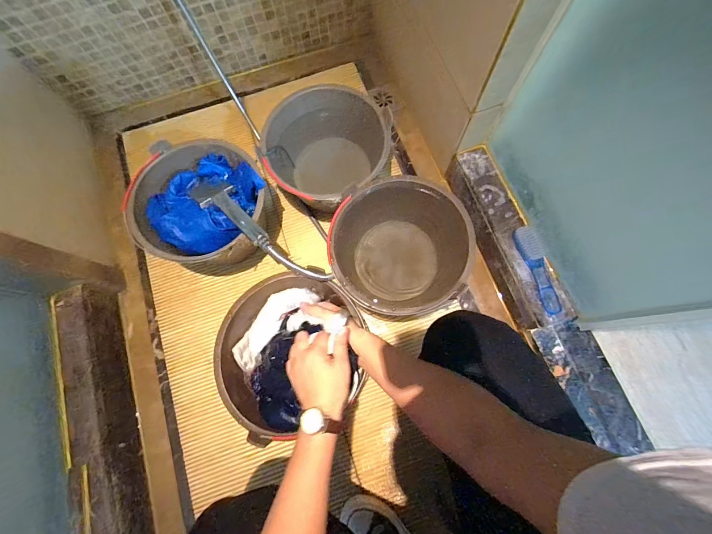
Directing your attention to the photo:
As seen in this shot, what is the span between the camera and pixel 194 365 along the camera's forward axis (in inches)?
29.81

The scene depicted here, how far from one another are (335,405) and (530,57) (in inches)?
25.04

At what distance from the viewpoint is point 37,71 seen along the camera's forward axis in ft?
2.577

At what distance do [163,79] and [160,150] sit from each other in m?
0.394

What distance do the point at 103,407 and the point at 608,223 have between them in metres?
1.021

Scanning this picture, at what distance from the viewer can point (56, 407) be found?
0.633 metres

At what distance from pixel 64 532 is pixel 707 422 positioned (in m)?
1.267

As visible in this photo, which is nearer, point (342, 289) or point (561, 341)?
point (342, 289)

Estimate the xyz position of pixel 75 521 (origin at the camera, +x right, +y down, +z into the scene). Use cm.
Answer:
(-51.7, 47.0, 58.9)

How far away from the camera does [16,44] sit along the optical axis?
2.370ft

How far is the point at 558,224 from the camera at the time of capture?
629 millimetres

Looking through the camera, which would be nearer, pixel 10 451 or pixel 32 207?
pixel 10 451

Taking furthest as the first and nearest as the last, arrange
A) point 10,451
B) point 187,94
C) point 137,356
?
point 187,94, point 137,356, point 10,451

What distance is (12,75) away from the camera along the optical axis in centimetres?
70.8

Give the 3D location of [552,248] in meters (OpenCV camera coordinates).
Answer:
(0.407, -0.038, 0.664)

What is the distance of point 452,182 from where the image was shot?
0.834m

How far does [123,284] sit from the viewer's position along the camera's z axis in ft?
2.688

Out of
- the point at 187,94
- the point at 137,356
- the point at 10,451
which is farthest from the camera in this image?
the point at 187,94

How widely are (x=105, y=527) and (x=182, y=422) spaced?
196mm

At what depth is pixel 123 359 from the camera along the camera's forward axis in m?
0.756

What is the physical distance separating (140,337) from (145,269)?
17.3cm

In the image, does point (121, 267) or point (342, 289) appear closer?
point (342, 289)

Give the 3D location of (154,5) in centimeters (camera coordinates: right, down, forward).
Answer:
(-47.1, -61.1, 74.6)
